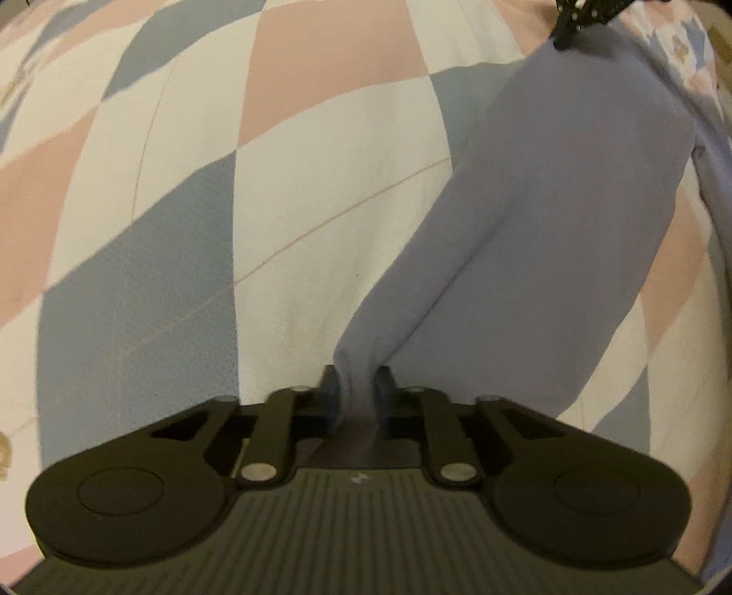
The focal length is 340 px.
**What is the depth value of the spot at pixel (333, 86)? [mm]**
179 mm.

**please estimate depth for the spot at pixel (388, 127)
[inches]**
7.0 in.

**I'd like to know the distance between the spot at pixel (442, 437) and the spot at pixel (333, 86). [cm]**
19.3 cm.

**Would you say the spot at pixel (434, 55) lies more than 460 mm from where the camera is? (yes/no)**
No.

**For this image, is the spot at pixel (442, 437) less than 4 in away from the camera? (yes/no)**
Yes.

